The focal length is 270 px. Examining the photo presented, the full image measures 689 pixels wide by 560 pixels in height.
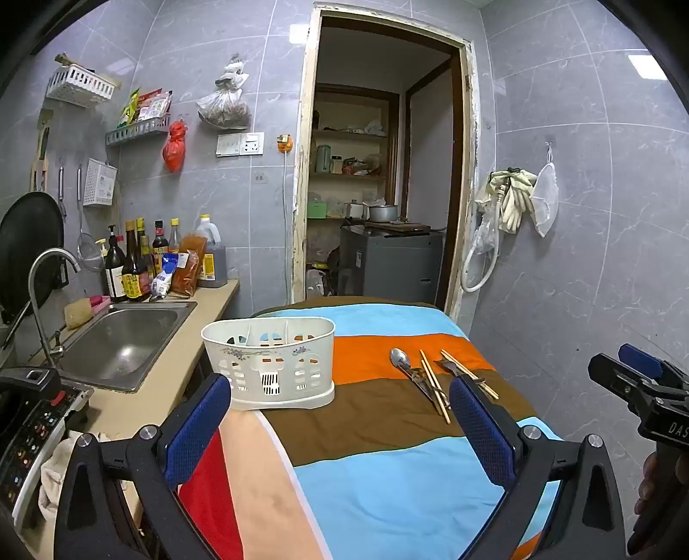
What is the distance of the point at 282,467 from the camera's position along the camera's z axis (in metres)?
0.27

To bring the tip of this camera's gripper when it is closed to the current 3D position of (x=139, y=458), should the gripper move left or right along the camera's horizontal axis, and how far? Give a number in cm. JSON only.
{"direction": "left", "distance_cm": 5.6}

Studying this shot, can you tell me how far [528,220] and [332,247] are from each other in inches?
65.52

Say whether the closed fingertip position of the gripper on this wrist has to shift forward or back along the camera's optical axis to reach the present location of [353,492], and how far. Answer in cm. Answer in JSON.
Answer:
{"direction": "forward", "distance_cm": 10.6}

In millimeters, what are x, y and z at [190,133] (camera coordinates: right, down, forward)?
(-539, -604, 704)

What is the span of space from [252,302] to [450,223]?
93.9 centimetres

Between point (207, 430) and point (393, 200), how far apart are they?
7.427ft

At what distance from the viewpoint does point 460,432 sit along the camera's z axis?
317mm

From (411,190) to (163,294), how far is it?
182.7cm

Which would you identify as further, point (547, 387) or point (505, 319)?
point (505, 319)

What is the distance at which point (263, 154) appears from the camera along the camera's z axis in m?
0.80

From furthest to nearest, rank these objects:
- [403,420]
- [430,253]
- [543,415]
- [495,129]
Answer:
[430,253] → [495,129] → [543,415] → [403,420]

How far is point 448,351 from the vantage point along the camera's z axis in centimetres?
55.2

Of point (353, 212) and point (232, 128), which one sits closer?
point (232, 128)

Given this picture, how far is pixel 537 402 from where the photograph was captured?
2.434 feet

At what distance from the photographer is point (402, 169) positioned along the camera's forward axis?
196.8cm

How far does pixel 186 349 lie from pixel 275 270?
1.738 ft

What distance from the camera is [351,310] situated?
692 millimetres

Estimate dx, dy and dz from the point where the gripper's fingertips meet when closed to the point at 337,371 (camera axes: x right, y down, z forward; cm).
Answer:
(-0.4, 9.4, 33.4)

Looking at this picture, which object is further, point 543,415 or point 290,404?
point 543,415

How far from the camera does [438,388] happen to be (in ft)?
1.36

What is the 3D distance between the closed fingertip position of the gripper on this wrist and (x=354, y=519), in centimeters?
20.1

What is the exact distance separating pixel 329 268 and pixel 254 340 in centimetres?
169.1

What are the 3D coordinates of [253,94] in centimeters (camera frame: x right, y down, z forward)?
(-30.8, -73.4, 69.7)

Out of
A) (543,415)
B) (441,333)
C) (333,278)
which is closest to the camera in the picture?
(441,333)

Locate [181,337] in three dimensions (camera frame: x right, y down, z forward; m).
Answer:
(-0.368, 0.086, 0.531)

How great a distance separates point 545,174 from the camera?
62.6 cm
